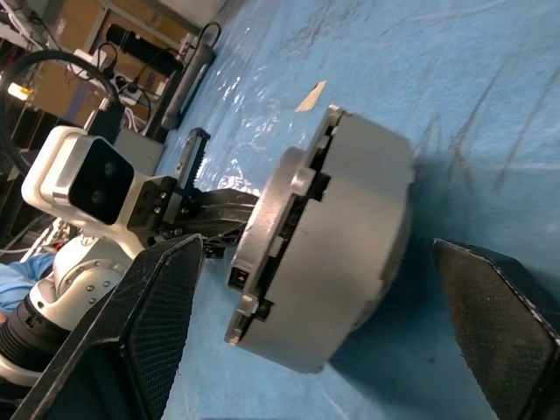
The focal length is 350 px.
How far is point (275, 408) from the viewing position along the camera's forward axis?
0.16 meters

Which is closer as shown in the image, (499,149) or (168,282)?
(168,282)

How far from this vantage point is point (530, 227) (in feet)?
0.33

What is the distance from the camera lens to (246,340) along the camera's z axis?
10.4 cm

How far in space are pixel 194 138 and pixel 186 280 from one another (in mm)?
155

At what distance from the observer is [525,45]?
0.13 metres

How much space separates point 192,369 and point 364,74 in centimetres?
23.0

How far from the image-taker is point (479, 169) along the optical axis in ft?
0.40

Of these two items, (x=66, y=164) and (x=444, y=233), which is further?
(x=66, y=164)

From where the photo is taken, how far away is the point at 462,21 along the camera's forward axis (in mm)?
157

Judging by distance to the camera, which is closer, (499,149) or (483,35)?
(499,149)

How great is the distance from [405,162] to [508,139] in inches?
1.78

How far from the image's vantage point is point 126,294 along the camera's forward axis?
0.222ft

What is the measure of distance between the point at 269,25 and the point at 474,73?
370 mm

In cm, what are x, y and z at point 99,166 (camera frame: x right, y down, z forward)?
(-9.9, -2.5, 19.0)

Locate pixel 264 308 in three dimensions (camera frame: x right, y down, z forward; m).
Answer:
(-0.004, 0.028, 0.098)

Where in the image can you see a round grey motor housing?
(350, 255)

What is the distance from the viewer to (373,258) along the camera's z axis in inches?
3.55
